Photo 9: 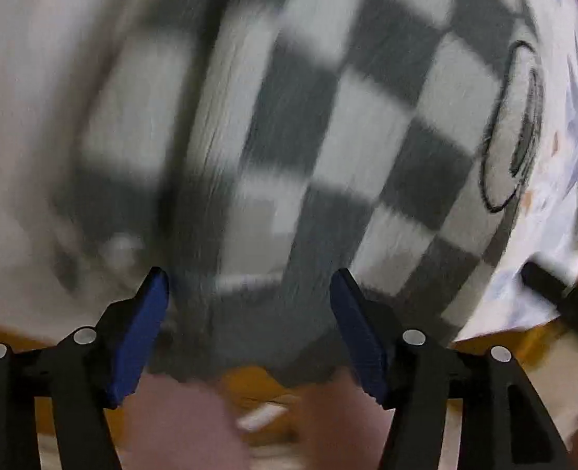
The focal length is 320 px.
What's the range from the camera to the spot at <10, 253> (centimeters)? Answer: Approx. 16.9 centimetres
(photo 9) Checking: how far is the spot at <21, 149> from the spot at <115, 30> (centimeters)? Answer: Approx. 10.2 centimetres
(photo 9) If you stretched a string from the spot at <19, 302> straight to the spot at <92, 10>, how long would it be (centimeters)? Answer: Approx. 22.4 centimetres
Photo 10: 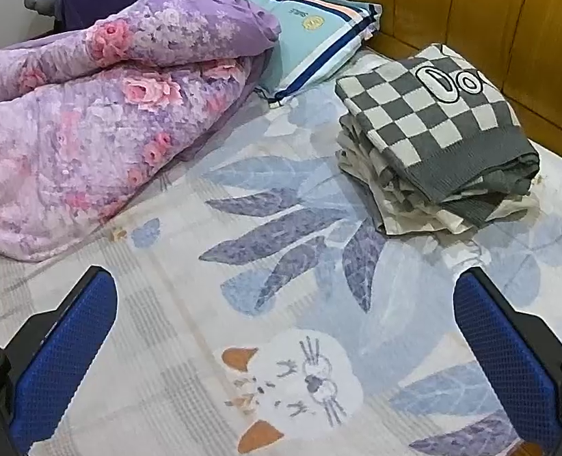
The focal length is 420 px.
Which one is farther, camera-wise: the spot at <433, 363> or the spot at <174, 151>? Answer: The spot at <174, 151>
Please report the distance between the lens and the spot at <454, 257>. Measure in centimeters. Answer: Approx. 68.3 centimetres
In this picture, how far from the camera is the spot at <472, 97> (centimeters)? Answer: Approx. 66.9 centimetres
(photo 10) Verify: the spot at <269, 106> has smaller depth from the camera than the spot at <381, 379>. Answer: No
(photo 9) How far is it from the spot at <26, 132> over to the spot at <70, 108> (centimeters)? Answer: Approx. 3.7 centimetres
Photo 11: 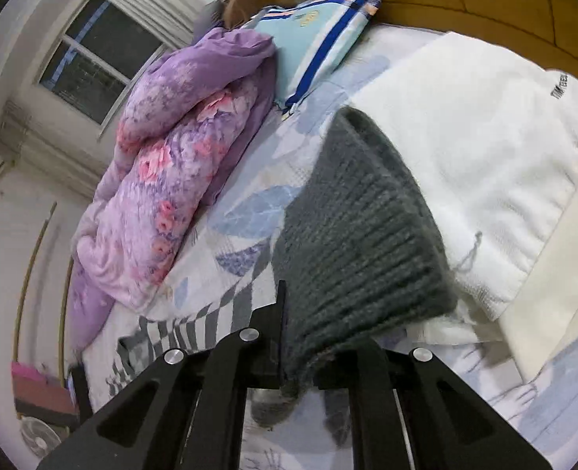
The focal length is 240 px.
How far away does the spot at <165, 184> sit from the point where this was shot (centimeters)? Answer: Approx. 44.7 centimetres
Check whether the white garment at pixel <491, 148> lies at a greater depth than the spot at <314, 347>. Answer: Yes
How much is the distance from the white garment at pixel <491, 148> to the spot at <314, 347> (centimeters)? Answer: Approx. 18.0 centimetres
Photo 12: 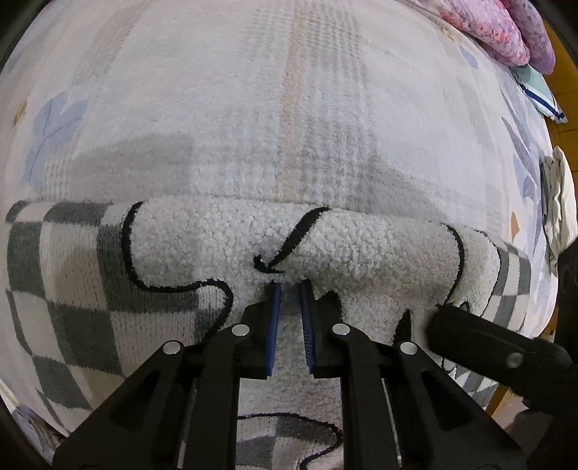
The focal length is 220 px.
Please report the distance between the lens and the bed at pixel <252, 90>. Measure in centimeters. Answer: Approx. 10.9 centimetres
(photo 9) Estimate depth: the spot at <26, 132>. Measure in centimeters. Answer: Approx. 14.8 centimetres
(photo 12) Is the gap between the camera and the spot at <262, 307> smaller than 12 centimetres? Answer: Yes
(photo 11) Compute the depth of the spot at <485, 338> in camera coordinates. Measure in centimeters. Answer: Approx. 13.5 centimetres
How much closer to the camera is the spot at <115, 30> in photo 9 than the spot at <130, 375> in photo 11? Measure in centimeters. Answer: 34.4 centimetres
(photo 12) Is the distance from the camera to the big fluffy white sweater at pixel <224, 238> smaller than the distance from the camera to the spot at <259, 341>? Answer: No
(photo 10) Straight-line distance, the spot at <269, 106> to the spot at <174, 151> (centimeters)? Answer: Approx. 28.9 centimetres
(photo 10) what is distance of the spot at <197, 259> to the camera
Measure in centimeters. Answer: Approx. 72.5 centimetres
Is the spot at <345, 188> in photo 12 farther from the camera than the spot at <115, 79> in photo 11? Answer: No
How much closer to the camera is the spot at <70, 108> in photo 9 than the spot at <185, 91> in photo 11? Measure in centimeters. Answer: 23.2 centimetres
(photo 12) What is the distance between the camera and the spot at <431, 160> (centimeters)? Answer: Approx. 13.9 centimetres
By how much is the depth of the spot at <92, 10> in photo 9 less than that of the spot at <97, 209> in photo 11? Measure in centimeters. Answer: 93.6 centimetres
